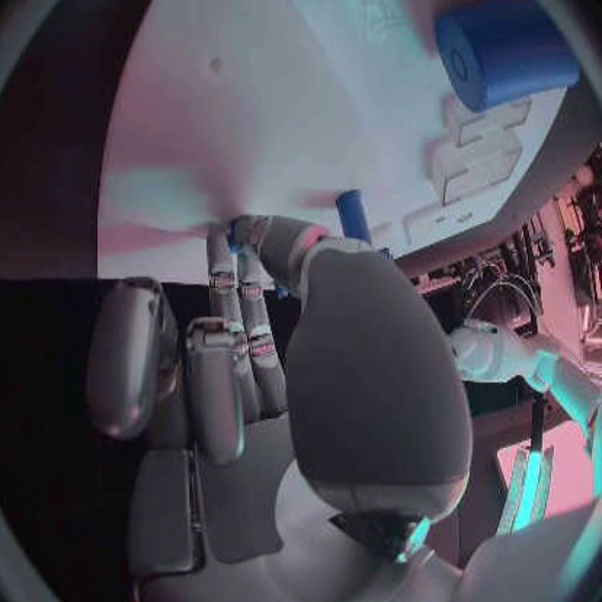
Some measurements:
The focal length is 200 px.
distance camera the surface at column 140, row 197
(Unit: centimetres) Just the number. 7.6
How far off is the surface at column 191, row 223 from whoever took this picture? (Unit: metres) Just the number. 0.113
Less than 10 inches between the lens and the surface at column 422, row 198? yep
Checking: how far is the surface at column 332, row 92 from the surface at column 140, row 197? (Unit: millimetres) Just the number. 101
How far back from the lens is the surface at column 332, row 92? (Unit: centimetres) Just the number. 6.4
